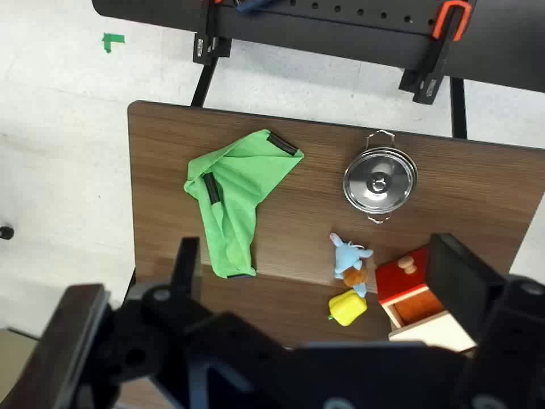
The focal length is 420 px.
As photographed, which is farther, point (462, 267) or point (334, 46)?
point (334, 46)

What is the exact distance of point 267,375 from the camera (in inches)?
3.27

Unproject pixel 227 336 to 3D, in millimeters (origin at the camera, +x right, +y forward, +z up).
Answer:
(-10, 95, -30)

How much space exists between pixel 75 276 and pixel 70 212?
323mm

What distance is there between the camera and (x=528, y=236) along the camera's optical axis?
137.6cm

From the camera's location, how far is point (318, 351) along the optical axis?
0.100 meters

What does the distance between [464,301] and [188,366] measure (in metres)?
0.094

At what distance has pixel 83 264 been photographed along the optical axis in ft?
5.655

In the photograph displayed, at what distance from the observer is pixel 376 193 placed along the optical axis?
613 mm

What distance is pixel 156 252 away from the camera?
0.766 metres

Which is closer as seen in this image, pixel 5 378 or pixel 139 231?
pixel 139 231

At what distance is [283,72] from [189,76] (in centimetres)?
30.2

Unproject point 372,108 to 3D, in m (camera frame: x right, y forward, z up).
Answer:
(0.296, 1.270, 0.288)

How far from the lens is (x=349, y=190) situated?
620 mm

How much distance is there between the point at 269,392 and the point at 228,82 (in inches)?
51.12

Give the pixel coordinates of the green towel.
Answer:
[238, 193]

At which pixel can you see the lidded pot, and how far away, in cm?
(380, 182), 60.5 cm

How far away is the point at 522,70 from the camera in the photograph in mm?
502

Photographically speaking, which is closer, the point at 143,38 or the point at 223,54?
the point at 223,54
